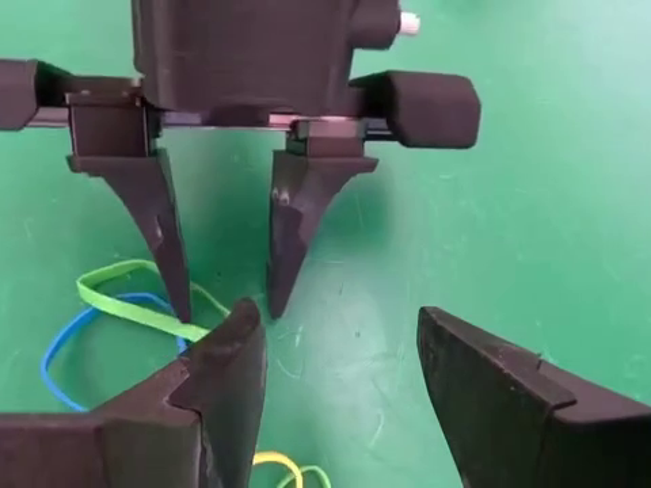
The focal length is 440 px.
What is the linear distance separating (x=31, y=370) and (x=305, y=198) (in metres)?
0.131

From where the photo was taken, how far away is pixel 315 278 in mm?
207

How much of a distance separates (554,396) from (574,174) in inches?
9.11

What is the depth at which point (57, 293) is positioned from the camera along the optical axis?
0.611 ft

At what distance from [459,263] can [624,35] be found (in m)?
0.240

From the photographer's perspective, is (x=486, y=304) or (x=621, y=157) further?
(x=621, y=157)

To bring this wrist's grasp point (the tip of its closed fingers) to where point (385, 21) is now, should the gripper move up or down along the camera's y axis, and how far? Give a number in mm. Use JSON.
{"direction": "up", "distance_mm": 73}

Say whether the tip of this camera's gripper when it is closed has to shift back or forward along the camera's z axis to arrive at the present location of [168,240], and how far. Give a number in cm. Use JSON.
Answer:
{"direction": "forward", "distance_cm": 5.2}

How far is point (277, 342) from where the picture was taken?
191 mm

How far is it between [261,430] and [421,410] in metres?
0.068

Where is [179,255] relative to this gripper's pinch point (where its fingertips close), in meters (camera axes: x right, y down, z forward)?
(-0.061, -0.015, 0.056)

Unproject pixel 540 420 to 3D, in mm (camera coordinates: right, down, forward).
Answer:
(30, 25, 62)

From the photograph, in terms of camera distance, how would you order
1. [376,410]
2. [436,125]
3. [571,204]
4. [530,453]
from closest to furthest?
[530,453], [436,125], [376,410], [571,204]

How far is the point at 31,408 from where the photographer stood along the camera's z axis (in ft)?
0.544

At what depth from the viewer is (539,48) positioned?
0.998ft

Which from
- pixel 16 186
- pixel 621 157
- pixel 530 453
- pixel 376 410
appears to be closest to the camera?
pixel 530 453

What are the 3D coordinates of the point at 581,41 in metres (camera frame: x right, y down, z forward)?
(0.178, -0.142, 0.314)

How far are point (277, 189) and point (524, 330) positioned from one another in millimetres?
133

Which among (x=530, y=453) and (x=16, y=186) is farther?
(x=16, y=186)

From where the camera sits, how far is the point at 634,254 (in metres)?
0.239

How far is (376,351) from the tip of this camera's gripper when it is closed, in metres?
0.093

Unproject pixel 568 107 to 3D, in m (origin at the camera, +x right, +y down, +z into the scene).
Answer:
(0.153, -0.086, 0.283)

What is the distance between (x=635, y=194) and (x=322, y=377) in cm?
21.0

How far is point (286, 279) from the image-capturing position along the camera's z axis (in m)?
0.184

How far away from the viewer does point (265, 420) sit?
0.177 metres

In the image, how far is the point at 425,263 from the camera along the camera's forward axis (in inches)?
8.62

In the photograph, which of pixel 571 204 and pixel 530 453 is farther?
pixel 571 204
